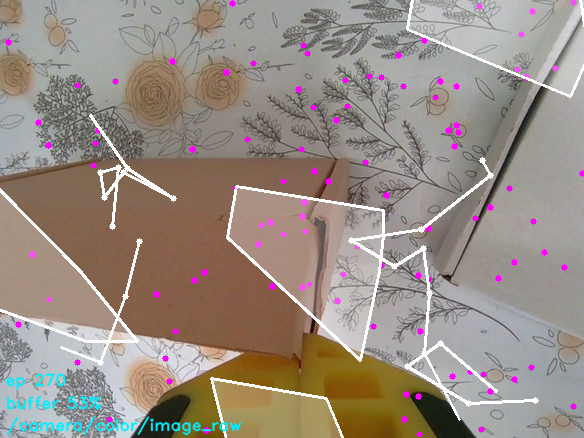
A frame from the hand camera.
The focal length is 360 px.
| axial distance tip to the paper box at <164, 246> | 1.3 cm |
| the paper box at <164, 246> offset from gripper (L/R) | 3.5 cm left |
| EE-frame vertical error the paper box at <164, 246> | 2.5 cm up |
